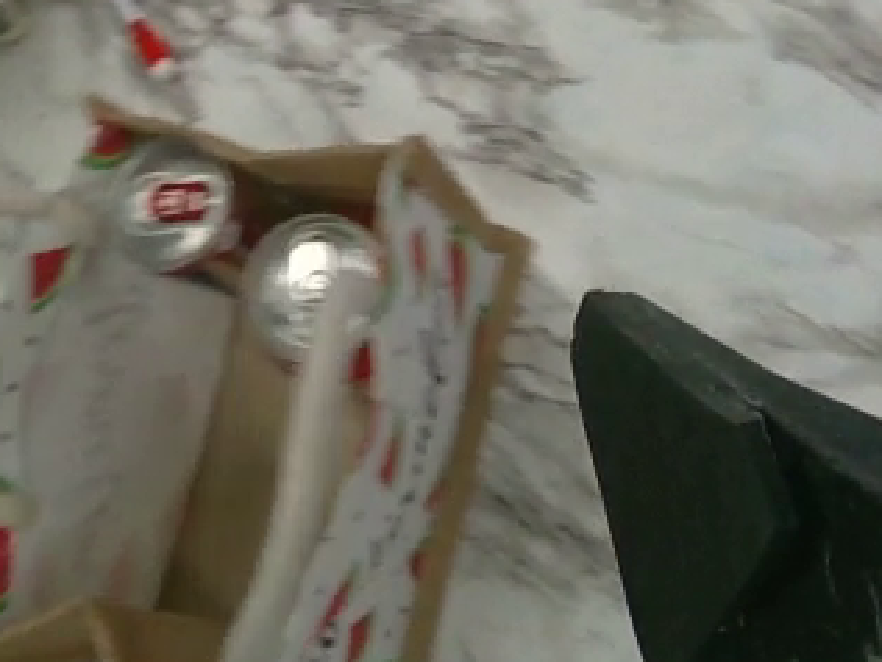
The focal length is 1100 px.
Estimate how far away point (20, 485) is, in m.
0.398
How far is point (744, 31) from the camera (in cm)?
47.5
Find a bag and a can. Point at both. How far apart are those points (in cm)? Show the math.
Bag: at (126, 413), depth: about 46.1 cm
Can: at (176, 212), depth: about 39.8 cm
Gap in the image plane: about 9.1 cm
Depth gap = 46.1 - 39.8 = 6.3 cm
Straight-line distance = sqrt(gap in the image plane^2 + depth gap^2) = sqrt(9.1^2 + 6.3^2) = 11.1 cm
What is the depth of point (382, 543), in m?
0.356
